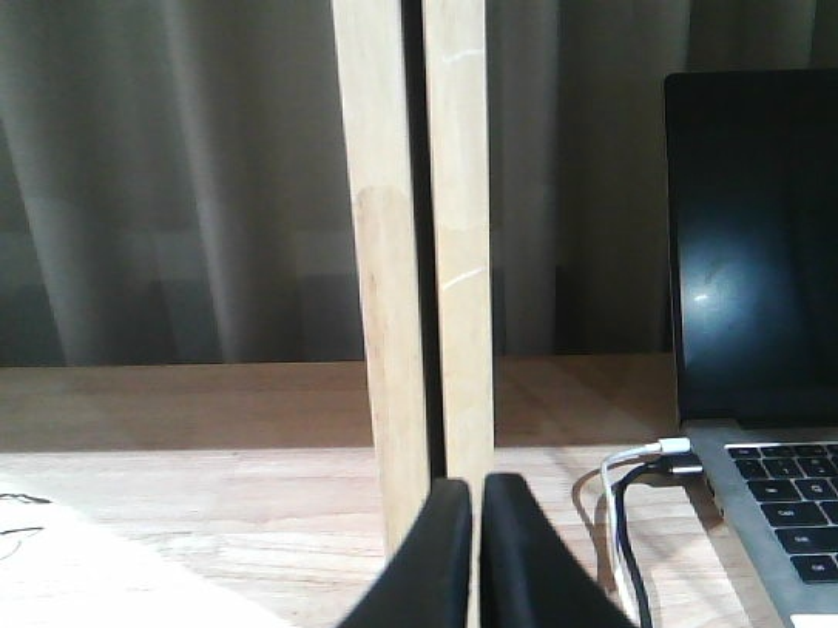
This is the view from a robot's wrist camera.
Input: What distance lies between the laptop at (827,189) and the tips of the gripper in centimeters?
Output: 42.6cm.
